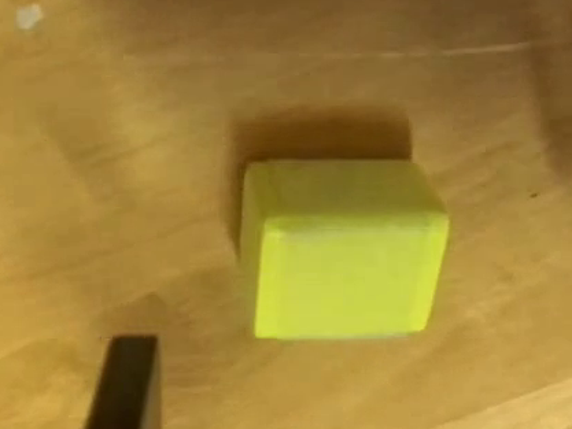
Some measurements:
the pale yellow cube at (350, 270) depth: 0.180 m
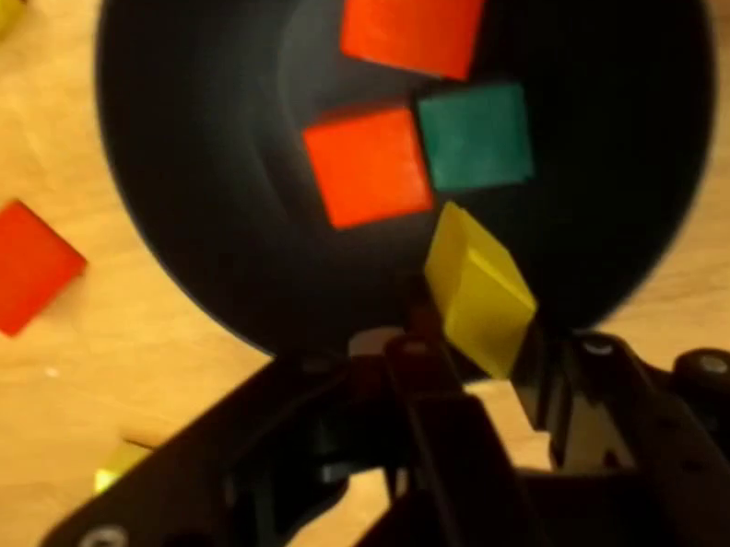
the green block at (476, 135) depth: 0.221 m
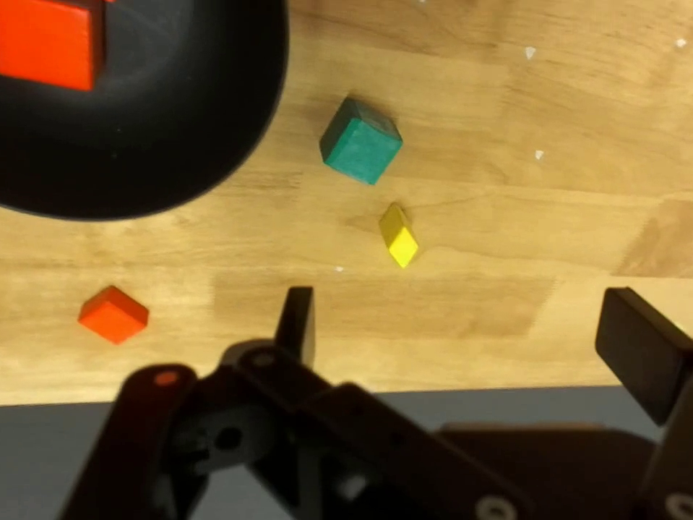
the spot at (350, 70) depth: 0.288 m
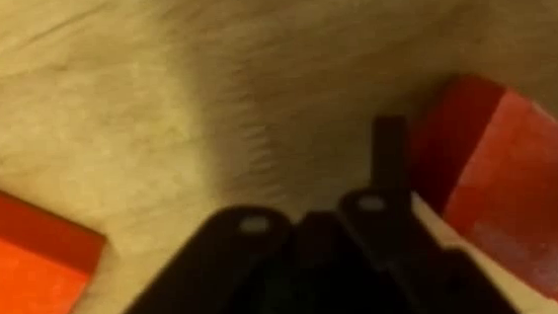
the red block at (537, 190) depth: 0.146 m
